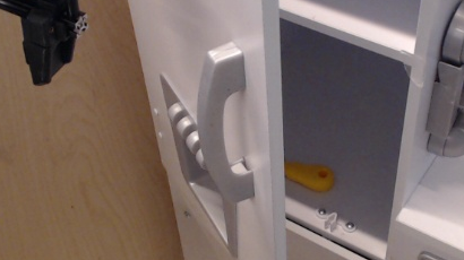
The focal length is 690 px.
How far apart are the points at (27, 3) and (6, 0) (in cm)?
1.3
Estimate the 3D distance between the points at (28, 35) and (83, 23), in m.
0.028
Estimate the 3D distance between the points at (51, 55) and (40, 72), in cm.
1.7
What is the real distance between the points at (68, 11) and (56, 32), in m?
0.015
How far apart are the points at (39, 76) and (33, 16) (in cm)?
4.3
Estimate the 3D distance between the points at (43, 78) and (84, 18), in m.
0.045
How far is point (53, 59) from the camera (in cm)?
37.8
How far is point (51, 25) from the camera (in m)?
0.346
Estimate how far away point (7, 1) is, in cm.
35.4
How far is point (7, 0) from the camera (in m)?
0.353
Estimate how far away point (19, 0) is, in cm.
35.2
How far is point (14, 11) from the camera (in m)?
0.358
